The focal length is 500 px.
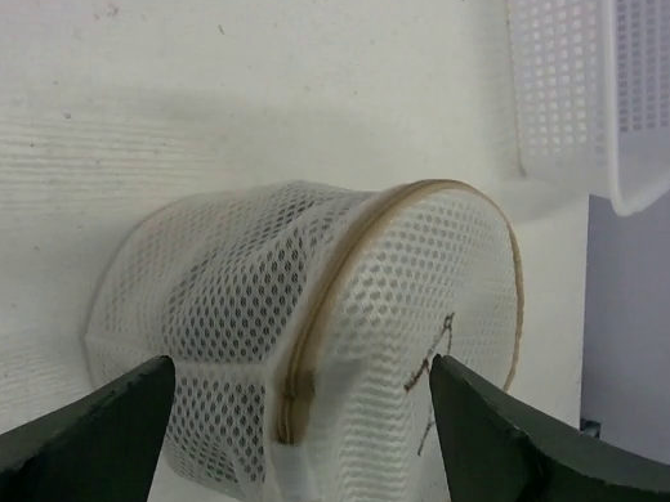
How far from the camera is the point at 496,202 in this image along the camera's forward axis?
48.9 cm

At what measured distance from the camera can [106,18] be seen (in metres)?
0.25

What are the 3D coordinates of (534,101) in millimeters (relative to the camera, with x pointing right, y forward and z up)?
(186, 473, 140)

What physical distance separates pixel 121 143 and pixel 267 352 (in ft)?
0.52

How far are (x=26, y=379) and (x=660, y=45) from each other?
68.6 cm

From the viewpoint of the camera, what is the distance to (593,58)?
0.41 meters

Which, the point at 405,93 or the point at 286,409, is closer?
the point at 286,409

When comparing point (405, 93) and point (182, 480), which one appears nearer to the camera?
point (182, 480)

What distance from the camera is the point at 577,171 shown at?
452 mm

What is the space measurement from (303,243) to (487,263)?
0.264ft

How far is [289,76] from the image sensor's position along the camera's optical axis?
0.32 meters

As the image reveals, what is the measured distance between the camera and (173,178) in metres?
0.27

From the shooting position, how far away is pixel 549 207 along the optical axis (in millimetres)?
561

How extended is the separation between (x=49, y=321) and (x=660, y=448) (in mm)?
752

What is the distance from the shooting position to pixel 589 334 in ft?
2.32

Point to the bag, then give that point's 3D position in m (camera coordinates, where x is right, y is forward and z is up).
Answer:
(342, 361), at (0.002, 0.152, -0.034)

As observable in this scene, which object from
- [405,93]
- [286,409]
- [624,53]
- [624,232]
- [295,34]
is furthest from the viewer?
[624,232]

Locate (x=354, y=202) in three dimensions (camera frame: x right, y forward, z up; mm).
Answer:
(7, 170, 16)

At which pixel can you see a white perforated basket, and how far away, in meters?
(612, 79), 0.398 meters
